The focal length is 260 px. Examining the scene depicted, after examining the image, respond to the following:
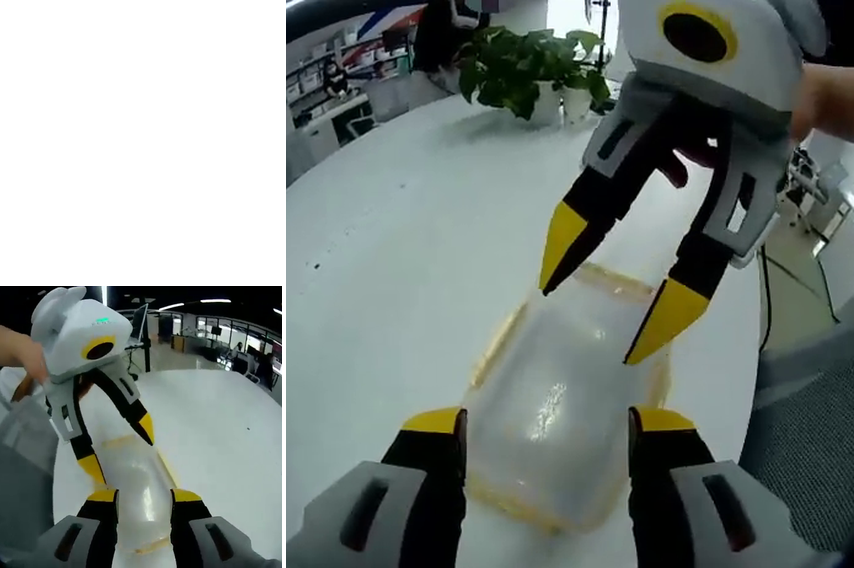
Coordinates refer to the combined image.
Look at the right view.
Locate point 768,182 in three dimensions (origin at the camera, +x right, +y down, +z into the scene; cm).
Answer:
(8.4, -4.3, 8.0)

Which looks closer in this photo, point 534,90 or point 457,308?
point 457,308

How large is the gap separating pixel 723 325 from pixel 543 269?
0.242 meters

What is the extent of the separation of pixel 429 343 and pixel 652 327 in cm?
20.6

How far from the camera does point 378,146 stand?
510 mm

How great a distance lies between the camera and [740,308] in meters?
0.289

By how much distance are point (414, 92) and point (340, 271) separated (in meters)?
1.115

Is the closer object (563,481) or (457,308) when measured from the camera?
(563,481)

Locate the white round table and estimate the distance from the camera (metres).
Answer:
(359, 273), 0.257 metres

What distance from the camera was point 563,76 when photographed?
1.526ft

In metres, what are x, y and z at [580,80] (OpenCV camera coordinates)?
(0.031, -0.474, 0.470)

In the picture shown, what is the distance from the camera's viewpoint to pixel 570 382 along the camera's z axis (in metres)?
0.216

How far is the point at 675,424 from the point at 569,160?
0.474 m

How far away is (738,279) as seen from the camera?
1.051ft

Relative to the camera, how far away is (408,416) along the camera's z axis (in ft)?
0.573

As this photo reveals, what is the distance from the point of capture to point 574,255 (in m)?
0.140

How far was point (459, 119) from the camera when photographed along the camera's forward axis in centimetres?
60.7

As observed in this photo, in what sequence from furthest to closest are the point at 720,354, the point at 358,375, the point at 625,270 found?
the point at 625,270
the point at 720,354
the point at 358,375
